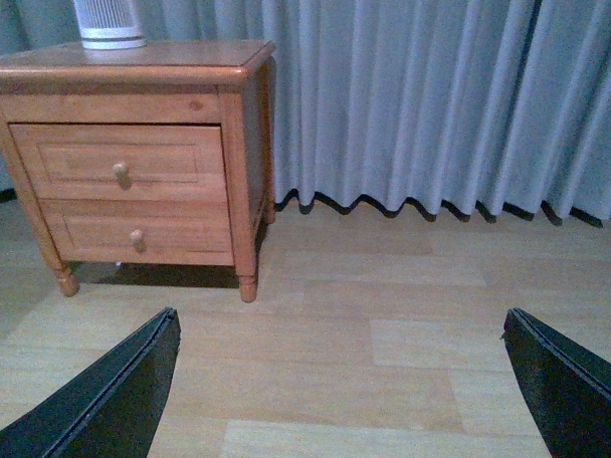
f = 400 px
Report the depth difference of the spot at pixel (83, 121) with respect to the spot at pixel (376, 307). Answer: -21.9 centimeters
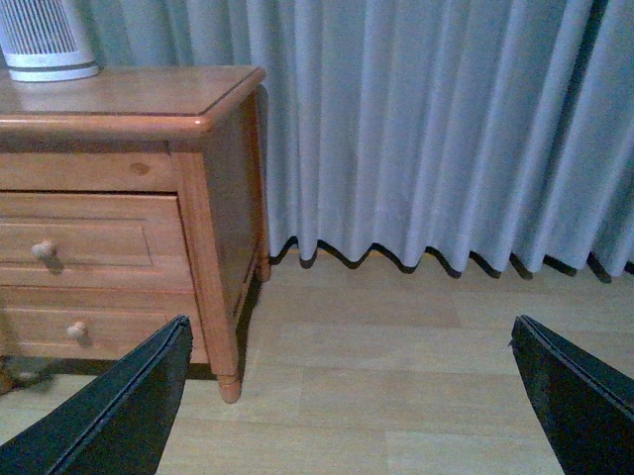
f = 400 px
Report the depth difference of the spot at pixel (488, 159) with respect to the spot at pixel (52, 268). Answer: 33.0 centimeters
